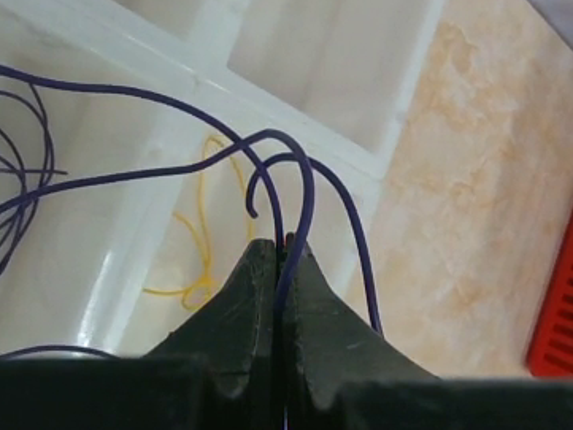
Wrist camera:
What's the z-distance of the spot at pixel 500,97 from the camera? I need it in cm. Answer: 50.5 cm
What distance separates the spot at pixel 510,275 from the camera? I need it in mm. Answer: 551 mm
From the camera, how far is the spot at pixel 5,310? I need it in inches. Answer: 10.9 in
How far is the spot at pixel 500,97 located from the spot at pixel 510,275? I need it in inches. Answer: 6.2 in
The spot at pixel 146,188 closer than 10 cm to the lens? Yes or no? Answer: No
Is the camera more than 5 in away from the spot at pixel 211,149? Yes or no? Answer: Yes
